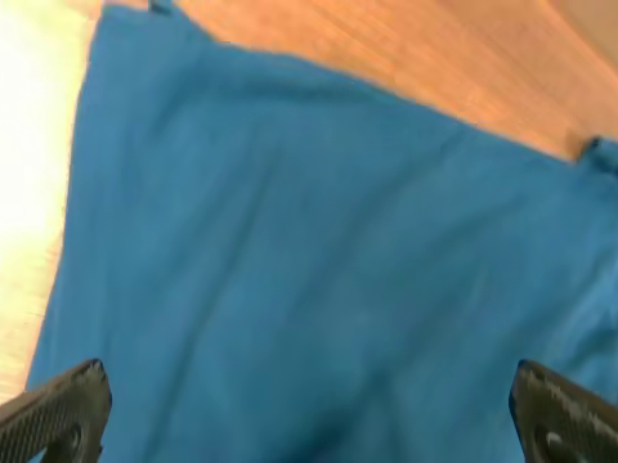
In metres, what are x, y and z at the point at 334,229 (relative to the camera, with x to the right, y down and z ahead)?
(0.017, -0.001, 0.277)

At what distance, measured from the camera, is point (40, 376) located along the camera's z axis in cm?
20.0

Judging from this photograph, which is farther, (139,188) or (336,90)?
(336,90)

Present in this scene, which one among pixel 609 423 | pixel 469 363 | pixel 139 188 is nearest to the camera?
pixel 609 423

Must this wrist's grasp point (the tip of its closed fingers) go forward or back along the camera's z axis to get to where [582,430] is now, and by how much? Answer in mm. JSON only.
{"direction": "back", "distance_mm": 25}

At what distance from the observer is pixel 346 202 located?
283mm

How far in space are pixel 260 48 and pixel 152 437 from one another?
235 millimetres

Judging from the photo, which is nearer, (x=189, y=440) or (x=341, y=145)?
(x=189, y=440)

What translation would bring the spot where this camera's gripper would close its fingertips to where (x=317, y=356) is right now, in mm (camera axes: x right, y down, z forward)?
(5, 46, 170)

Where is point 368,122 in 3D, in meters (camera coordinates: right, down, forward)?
(0.042, -0.077, 0.296)

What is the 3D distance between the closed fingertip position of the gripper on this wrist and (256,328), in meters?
0.159

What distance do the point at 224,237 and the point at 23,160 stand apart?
10.6 centimetres

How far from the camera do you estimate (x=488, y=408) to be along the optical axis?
324mm

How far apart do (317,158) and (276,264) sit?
0.075m

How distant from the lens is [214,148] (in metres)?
0.246

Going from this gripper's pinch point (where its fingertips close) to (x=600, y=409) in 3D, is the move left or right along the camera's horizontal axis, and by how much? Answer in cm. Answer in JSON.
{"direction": "right", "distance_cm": 4.9}

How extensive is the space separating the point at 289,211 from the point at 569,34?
36.0 centimetres

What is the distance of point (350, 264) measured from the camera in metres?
0.281

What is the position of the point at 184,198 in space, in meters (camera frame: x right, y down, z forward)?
(-0.070, -0.019, 0.236)

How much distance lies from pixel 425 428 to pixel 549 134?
286 mm

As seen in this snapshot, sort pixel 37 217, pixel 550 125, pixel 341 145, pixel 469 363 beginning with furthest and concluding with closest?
pixel 550 125 → pixel 469 363 → pixel 341 145 → pixel 37 217

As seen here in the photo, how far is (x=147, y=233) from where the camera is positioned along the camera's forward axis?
226mm

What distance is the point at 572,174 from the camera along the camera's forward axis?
1.295 ft

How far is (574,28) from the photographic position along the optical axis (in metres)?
0.415

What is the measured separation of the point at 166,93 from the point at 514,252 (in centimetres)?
29.6

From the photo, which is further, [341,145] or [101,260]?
[341,145]

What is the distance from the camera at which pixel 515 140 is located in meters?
0.363
